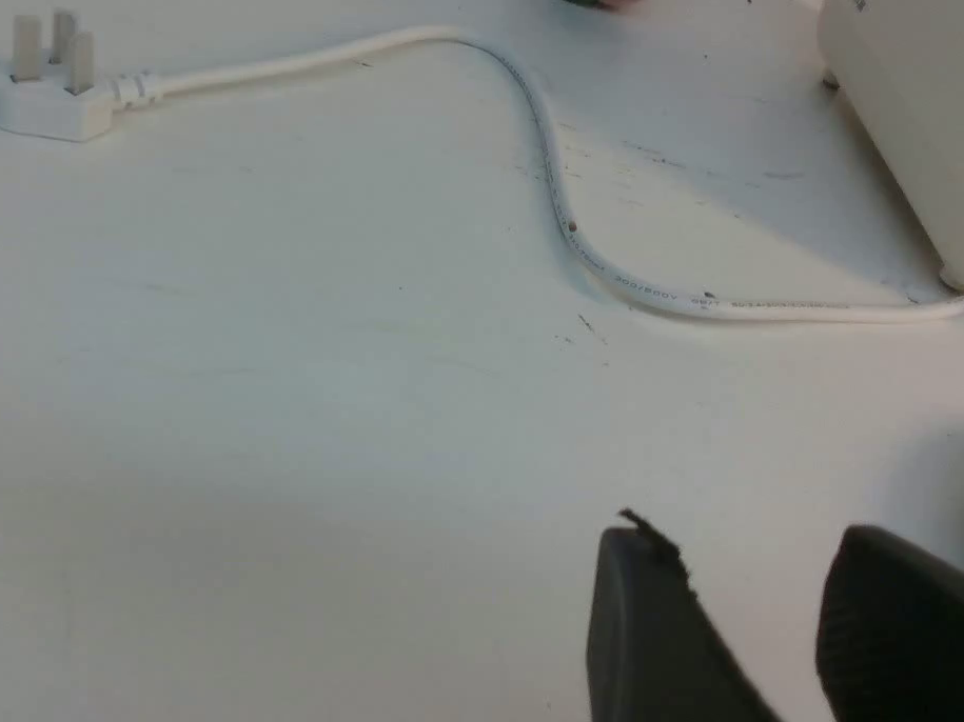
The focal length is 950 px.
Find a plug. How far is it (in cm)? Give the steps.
Location: (53, 102)
Opposite edges: (66, 139), (81, 31)
Apparent span = sqrt((81 - 66)^2 + (139 - 31)^2) = 109 px
True span ≈ 3.6 cm
Distance from the camera = focal length * true span / apparent span = 950 * 3.6 / 109 = 31.4 cm
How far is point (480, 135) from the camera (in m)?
0.38
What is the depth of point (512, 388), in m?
0.29
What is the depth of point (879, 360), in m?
0.37
